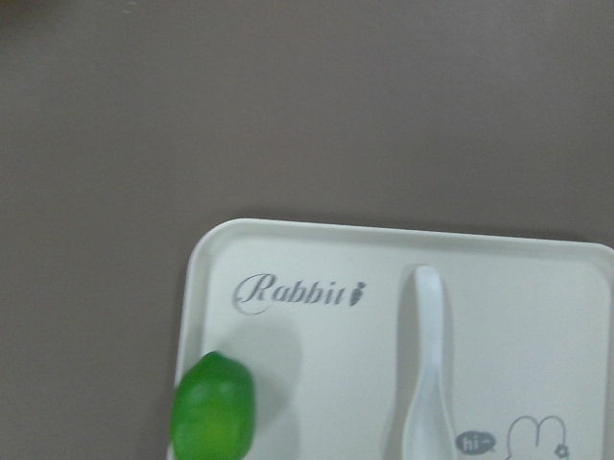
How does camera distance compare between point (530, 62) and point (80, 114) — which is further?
point (530, 62)

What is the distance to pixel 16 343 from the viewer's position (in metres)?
0.283

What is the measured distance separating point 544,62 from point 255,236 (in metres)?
0.242

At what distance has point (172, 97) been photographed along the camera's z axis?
29.8 cm

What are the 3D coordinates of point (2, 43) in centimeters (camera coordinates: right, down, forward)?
(-19.9, -12.4, 28.9)

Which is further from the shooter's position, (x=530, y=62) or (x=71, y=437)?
(x=530, y=62)

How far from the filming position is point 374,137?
30.8 centimetres

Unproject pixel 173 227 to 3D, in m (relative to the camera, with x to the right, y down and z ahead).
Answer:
(-0.089, -0.003, 0.294)

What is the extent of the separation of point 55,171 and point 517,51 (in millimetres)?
329

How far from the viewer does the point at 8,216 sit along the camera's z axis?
286 mm

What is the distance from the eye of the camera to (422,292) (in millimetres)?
305

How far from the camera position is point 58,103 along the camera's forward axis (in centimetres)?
29.1

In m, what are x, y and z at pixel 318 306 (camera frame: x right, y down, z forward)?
(0.007, 0.049, 0.299)

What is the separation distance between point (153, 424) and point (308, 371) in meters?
0.106

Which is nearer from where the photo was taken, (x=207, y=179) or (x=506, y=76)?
(x=207, y=179)

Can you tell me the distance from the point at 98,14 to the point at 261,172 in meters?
0.150

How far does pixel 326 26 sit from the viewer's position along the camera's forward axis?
0.309m

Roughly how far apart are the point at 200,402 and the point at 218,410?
0.011 metres

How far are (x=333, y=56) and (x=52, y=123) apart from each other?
0.192 m

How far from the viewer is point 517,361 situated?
307mm

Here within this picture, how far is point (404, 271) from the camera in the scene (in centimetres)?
30.5
